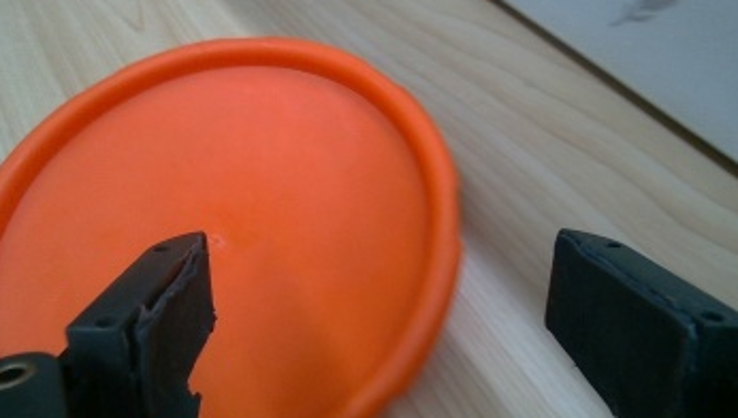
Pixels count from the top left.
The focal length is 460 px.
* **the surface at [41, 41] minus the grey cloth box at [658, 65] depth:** 5cm
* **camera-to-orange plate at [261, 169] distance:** 15cm
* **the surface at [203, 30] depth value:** 20cm
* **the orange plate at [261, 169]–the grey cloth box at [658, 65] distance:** 13cm
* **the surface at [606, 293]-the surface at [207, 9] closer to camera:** the surface at [606, 293]
